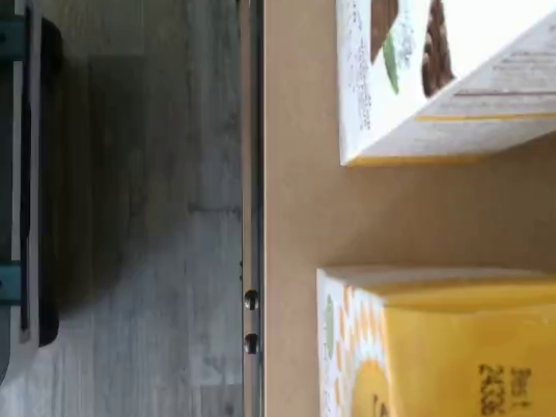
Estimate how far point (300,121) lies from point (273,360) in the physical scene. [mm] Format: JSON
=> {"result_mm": 93}
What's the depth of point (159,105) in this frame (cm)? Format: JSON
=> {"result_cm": 97.6}
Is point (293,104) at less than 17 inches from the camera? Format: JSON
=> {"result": true}
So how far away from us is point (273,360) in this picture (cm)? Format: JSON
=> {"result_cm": 24.0}
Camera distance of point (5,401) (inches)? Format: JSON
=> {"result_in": 36.6}
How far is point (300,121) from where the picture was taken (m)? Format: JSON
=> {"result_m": 0.246}
